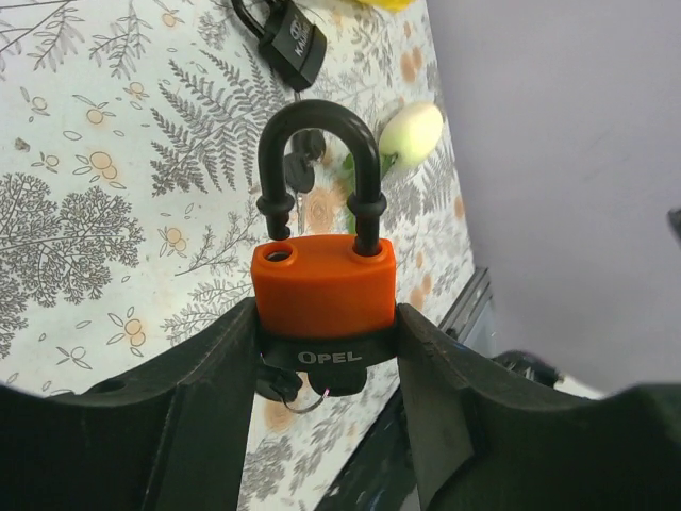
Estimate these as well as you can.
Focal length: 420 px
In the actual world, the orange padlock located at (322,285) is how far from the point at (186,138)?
20 cm

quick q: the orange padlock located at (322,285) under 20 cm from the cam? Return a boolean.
True

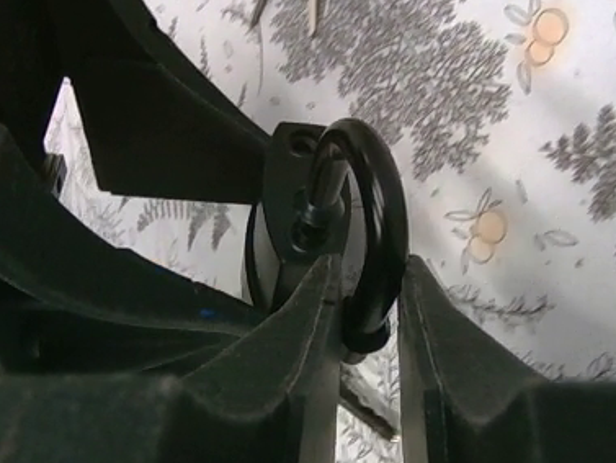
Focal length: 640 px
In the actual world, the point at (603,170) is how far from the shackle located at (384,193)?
7 cm

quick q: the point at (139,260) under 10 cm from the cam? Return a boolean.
False

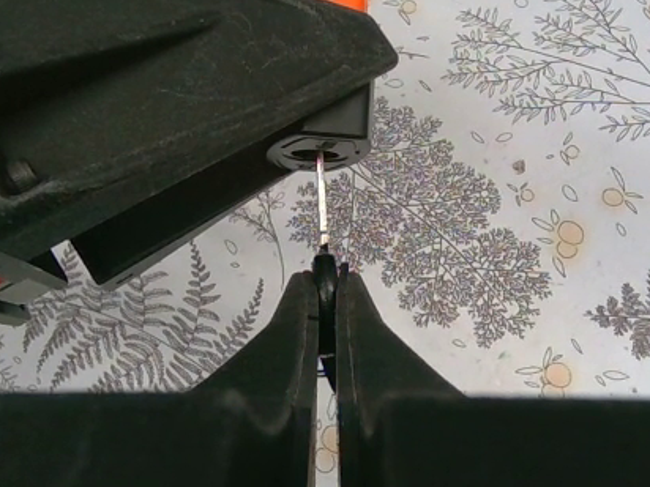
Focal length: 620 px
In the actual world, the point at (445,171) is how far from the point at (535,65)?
7 cm

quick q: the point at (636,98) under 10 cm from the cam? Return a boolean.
False

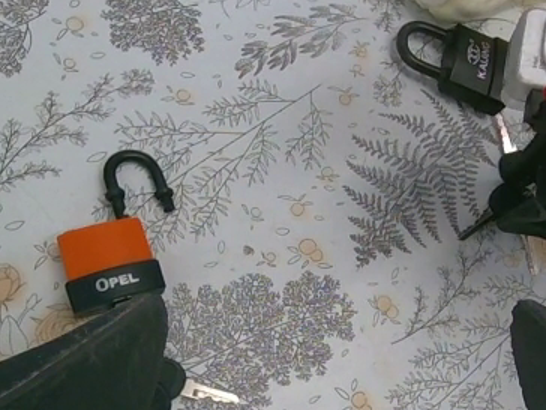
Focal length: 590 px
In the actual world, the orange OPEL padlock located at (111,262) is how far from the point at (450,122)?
26 cm

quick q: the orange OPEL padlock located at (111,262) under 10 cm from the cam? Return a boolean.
False

